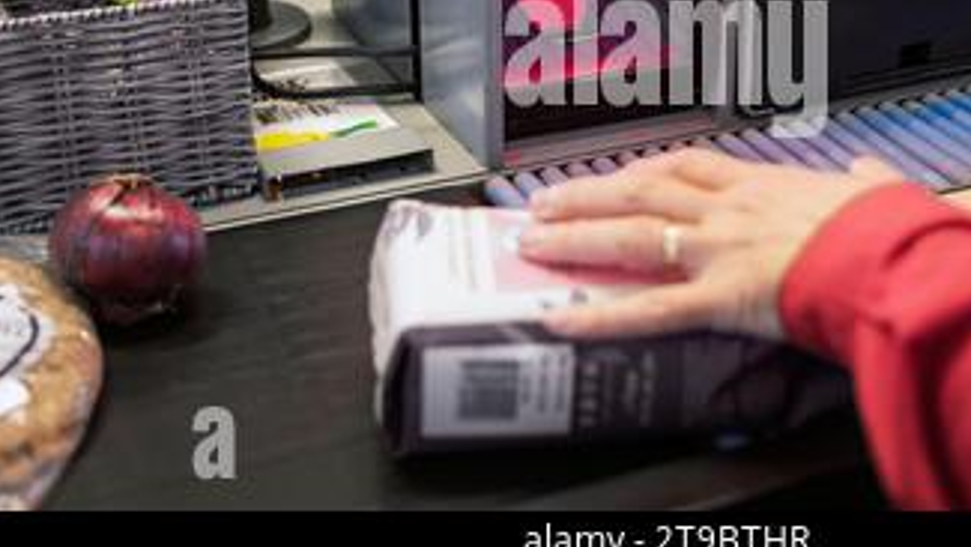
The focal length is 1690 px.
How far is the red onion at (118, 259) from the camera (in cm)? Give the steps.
Edge pixels: (48, 250), (205, 250)
True size ≈ 8.9 cm
Size in the image = 205 − 48 = 157 px
Distance = focal length × true size / size in the image = 1690 × 8.9 / 157 = 95.8 cm
